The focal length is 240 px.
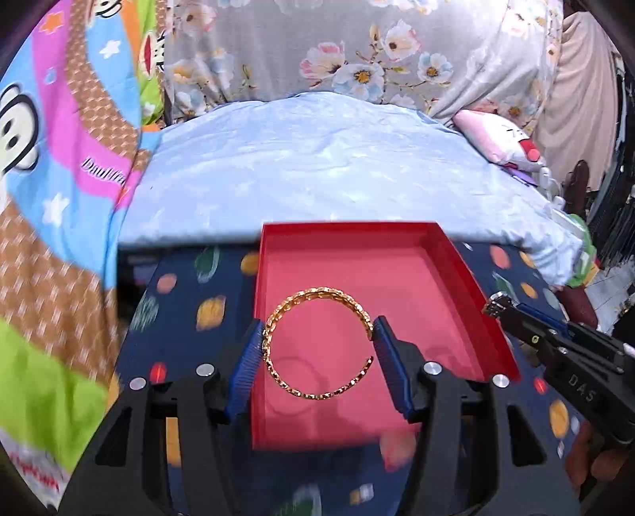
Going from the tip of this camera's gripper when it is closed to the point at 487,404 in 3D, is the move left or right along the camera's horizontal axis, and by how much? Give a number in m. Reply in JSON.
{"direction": "right", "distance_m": 0.054}

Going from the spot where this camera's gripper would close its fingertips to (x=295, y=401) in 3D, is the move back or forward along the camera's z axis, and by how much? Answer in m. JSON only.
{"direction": "forward", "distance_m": 0.063}

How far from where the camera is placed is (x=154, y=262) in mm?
307

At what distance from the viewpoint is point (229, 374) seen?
0.072m

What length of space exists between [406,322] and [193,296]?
10.08 inches

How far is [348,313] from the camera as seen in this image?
26.4cm

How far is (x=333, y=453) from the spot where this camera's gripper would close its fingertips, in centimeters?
13.5

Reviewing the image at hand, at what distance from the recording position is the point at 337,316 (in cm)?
26.2

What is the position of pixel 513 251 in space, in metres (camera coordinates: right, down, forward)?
(0.391, -0.014, 0.369)

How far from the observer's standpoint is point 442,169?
53.4 cm

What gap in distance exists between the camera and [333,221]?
0.994ft

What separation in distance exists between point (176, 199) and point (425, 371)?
40.3 centimetres

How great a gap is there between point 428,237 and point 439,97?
93.1cm

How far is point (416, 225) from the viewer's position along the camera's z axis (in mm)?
319

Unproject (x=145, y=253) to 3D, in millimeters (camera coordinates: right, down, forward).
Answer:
(-258, -7, 302)

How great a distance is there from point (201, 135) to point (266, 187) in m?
0.401

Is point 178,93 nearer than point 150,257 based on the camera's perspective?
No

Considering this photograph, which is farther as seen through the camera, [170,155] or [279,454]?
[170,155]

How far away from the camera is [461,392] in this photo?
0.061m

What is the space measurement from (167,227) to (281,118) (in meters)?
0.618

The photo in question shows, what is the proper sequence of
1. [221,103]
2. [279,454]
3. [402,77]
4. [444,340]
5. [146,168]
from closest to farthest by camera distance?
1. [279,454]
2. [444,340]
3. [146,168]
4. [402,77]
5. [221,103]

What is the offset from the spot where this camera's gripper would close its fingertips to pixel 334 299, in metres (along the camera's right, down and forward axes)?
(0.010, -0.012, 0.001)

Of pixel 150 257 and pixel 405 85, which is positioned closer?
pixel 150 257

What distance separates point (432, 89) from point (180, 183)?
41.69 inches

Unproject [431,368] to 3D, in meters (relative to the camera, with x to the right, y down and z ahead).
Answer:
(0.039, 0.037, 0.070)

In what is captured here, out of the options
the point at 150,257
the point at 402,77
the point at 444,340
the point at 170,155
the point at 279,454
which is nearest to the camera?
the point at 279,454

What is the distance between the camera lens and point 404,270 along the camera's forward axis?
31.5 centimetres
